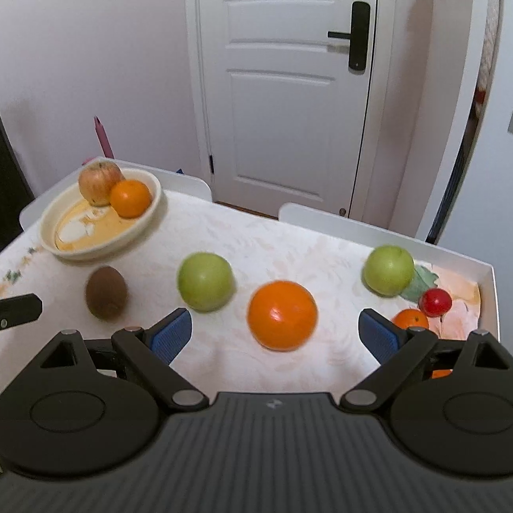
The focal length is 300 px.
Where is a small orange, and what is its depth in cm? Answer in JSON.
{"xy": [410, 319], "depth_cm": 24.3}
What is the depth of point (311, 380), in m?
0.231
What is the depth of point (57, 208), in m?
0.376
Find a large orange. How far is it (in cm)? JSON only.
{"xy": [282, 315], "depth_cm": 23.3}
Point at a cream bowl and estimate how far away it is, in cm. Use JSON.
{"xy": [52, 225], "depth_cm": 35.8}
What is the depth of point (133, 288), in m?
0.302
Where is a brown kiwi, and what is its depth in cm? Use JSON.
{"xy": [107, 292], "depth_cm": 25.8}
